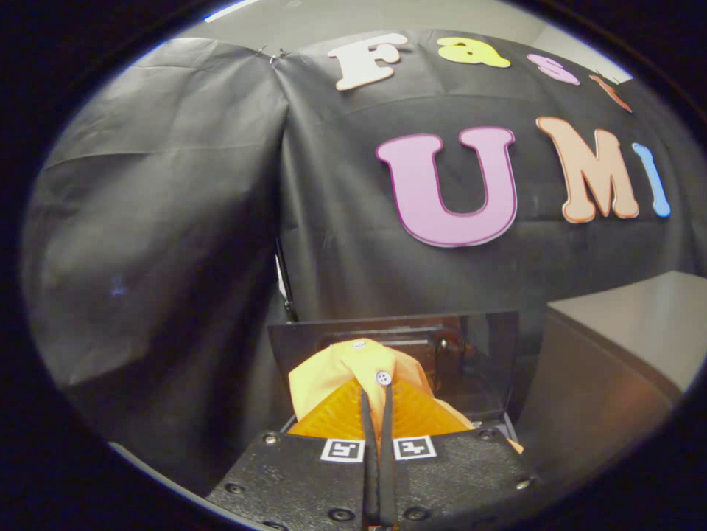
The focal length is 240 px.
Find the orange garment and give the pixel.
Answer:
(344, 383)

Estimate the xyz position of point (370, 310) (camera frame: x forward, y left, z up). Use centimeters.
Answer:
(53.5, -3.6, -11.7)

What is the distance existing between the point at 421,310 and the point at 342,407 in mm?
447

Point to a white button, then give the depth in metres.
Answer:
[384,378], 0.113 metres

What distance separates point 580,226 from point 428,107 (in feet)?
1.556

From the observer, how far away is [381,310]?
1.750 ft

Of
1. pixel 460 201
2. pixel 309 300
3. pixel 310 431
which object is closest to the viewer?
pixel 310 431

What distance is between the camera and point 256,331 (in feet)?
1.468

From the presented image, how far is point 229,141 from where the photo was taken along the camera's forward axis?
389mm

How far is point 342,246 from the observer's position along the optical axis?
1.746 ft

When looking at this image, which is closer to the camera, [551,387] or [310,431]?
[310,431]

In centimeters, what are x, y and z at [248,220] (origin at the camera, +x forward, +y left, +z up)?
(43.2, 20.5, 10.0)

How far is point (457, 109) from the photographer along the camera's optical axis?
1.337ft

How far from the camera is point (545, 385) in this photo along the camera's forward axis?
20.5 cm

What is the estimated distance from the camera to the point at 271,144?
46.8 centimetres

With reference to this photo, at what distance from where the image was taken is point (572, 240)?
14.38 inches

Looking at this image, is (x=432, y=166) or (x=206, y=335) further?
(x=432, y=166)

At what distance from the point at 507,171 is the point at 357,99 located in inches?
16.55

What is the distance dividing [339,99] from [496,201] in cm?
49.7
